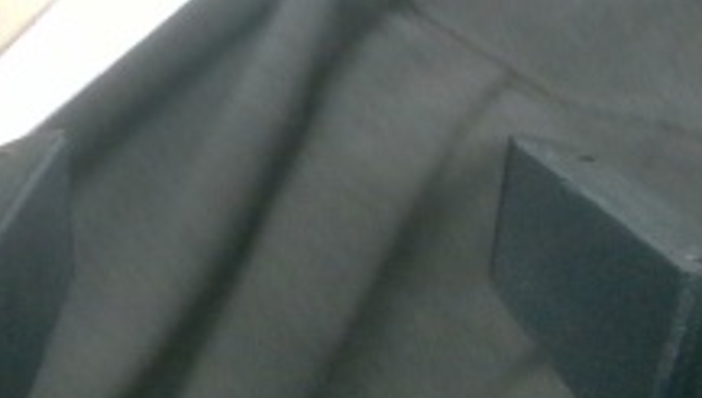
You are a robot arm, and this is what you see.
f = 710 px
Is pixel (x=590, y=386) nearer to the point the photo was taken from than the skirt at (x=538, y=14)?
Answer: Yes
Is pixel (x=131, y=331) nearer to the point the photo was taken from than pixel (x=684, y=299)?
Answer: No
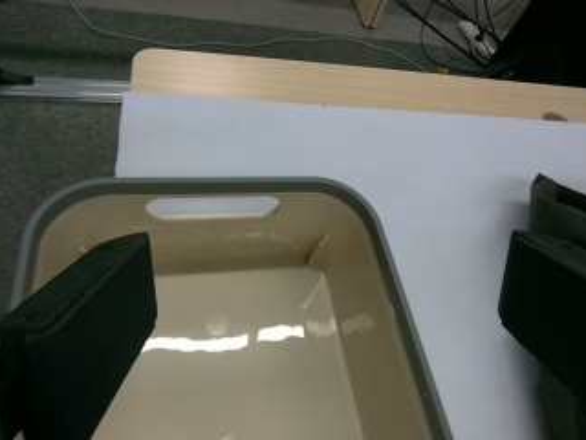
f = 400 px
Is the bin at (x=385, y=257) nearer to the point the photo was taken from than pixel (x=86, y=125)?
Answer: Yes
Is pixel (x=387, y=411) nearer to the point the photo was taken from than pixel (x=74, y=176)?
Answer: Yes
